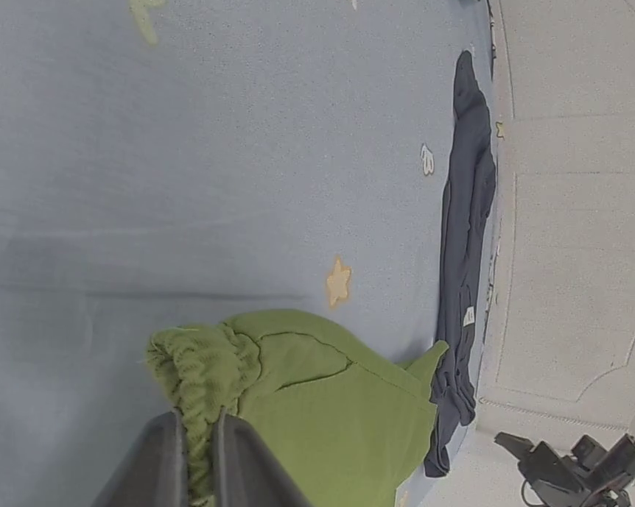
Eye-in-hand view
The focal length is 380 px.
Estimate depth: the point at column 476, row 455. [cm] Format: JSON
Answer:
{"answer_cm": 91.3}
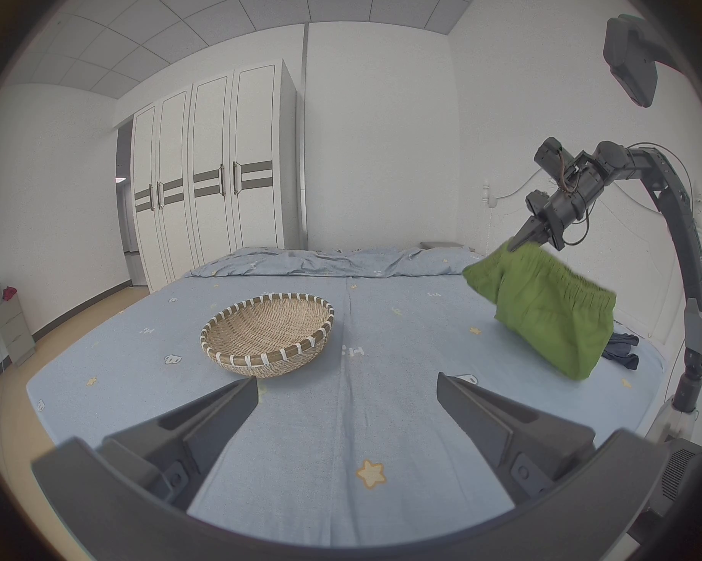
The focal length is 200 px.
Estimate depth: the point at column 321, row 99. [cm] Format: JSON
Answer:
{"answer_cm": 146.6}
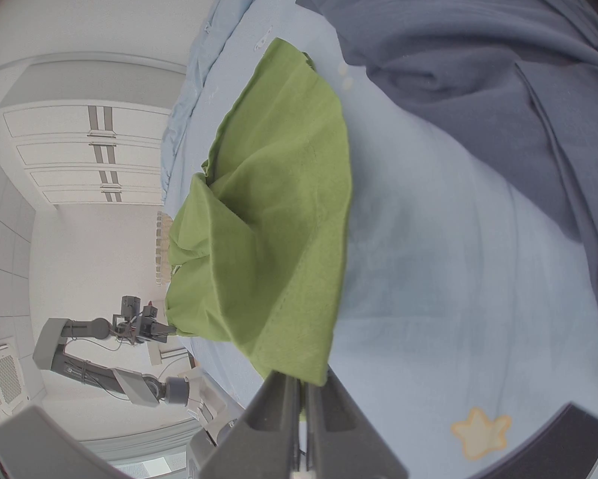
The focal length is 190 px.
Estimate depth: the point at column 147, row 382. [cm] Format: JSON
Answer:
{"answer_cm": 33.6}
